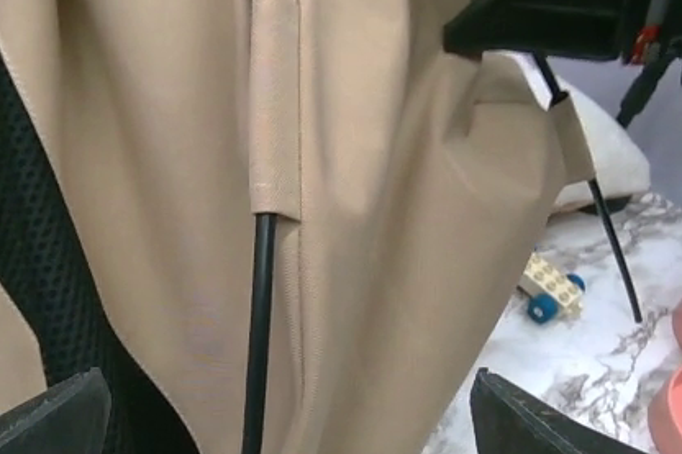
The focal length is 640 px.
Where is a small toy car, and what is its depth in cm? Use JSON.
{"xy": [553, 292], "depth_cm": 63.0}
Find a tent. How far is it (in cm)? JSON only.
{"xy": [69, 38], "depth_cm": 23.9}
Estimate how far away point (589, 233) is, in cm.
72.4
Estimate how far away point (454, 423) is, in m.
0.564
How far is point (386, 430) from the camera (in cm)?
30.2
